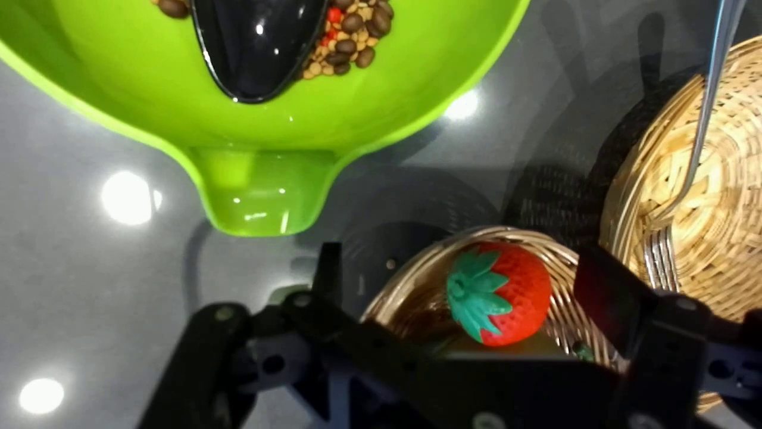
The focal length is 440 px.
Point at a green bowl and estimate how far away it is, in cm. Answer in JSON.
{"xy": [109, 55], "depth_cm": 16.7}
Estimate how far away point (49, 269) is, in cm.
19.6
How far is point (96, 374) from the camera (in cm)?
20.8
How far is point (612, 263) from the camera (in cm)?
13.9
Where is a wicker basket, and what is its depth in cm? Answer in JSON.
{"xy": [718, 218], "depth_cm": 30.4}
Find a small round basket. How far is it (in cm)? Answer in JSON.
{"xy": [421, 325], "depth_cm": 23.8}
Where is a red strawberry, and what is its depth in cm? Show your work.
Location: (498, 279)
Opposite edges: (447, 294), (550, 294)
Apparent size = 550 - 447 = 103 px
Actual size: about 4.3 cm
Distance from the camera = focal length * actual size / apparent size = 440 * 4.3 / 103 = 18.4 cm
